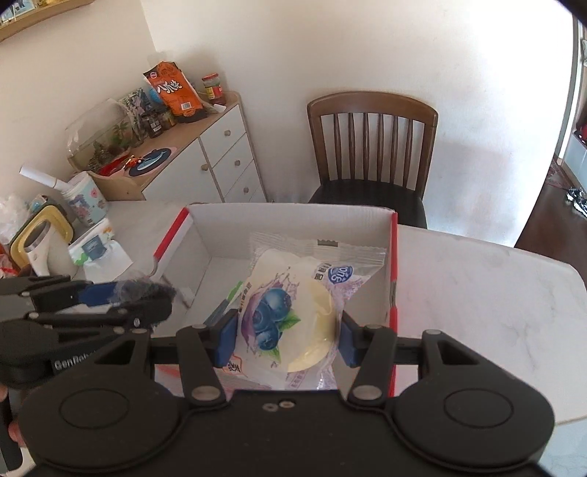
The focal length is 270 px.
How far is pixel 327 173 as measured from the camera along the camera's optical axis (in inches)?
41.20

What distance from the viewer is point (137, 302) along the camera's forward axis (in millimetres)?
171

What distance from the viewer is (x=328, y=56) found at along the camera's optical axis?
2.437 ft

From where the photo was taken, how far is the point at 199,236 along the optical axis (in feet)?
1.30

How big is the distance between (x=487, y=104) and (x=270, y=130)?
33.57 inches

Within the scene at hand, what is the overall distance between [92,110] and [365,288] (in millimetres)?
931

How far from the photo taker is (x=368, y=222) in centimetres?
30.5

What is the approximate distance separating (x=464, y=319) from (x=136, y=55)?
1.30 meters

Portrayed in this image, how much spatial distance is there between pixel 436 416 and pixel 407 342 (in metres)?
0.04

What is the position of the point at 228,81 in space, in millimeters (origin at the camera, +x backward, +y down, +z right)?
(-911, -665, -231)

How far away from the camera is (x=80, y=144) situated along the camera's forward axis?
0.61m

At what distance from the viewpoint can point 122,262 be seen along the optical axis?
46.5cm

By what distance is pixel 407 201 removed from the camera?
36.37 inches

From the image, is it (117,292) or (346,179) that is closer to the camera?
(117,292)

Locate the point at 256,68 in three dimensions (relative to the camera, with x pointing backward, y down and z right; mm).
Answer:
(-842, -672, -112)

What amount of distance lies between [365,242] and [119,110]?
0.92m

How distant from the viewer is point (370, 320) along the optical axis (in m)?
0.32

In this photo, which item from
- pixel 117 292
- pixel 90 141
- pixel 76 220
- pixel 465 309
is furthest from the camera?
pixel 90 141

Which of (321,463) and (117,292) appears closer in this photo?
(321,463)

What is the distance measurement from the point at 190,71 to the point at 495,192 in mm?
1366

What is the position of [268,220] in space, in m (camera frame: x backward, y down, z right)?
(-0.344, -0.037, -0.024)

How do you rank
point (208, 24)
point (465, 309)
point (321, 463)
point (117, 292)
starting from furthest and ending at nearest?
point (208, 24)
point (465, 309)
point (117, 292)
point (321, 463)
